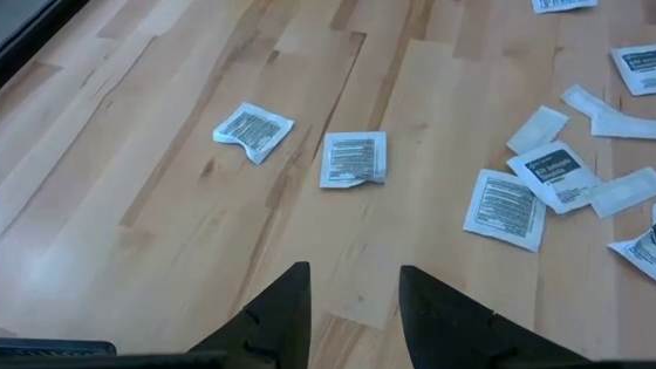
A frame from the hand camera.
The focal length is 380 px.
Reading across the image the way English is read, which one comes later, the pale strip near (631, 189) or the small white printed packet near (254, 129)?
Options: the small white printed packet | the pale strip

the pale strip

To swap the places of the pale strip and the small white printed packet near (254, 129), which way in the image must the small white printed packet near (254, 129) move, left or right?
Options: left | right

right

